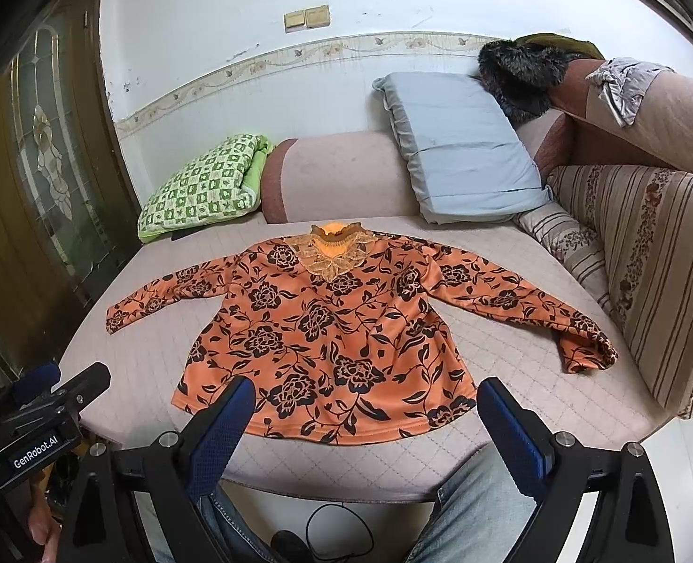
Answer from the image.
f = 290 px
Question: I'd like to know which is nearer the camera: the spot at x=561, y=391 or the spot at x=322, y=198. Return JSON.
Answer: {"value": "spot at x=561, y=391"}

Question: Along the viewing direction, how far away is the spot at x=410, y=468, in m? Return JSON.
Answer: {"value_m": 0.295}

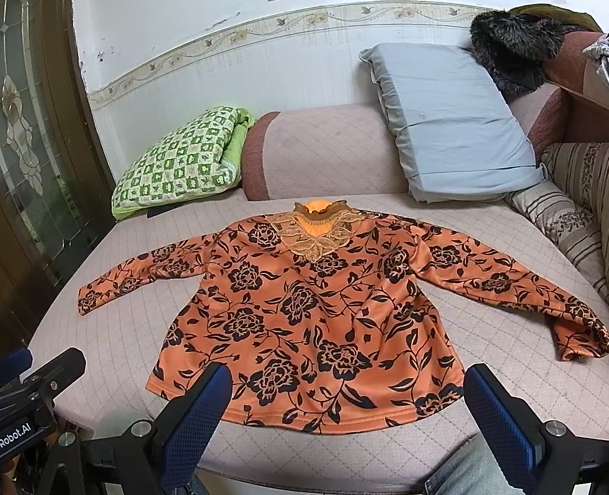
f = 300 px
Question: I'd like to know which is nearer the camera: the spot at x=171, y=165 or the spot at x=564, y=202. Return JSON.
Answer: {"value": "spot at x=564, y=202"}

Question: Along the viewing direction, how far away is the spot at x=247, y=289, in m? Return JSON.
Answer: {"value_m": 0.541}

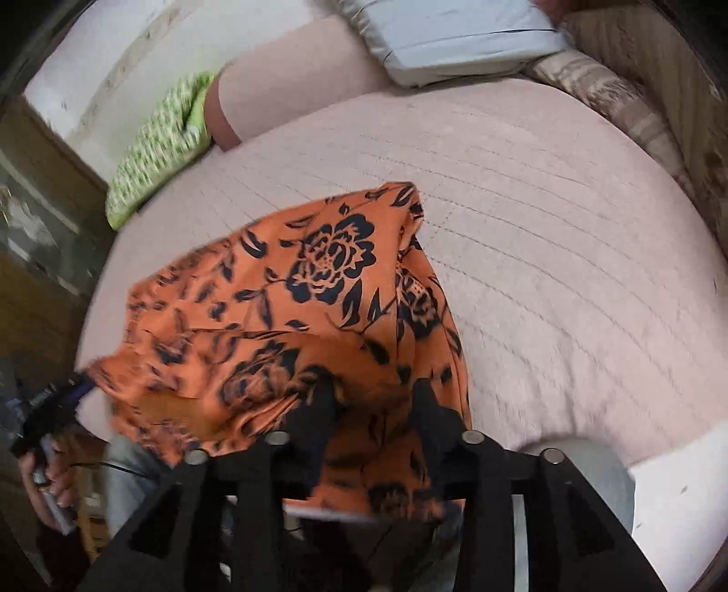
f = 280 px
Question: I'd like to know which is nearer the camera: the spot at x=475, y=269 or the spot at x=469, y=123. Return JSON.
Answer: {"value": "spot at x=475, y=269"}

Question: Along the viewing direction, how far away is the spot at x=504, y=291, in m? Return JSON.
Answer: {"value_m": 0.173}

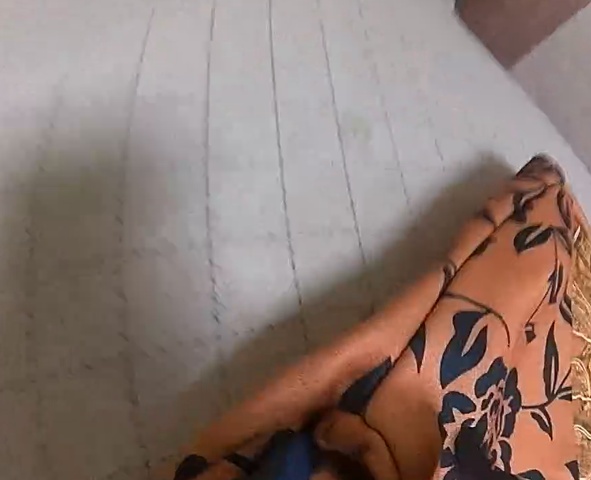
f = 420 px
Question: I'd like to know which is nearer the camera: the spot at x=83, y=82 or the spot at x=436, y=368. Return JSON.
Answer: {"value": "spot at x=436, y=368"}

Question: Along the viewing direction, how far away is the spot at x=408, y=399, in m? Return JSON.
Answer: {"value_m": 0.110}

